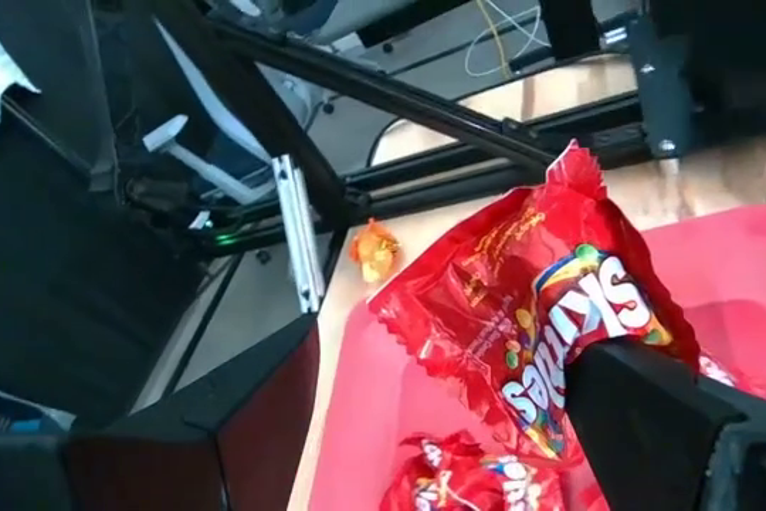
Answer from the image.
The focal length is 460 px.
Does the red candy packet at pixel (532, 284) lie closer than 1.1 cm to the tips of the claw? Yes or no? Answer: no
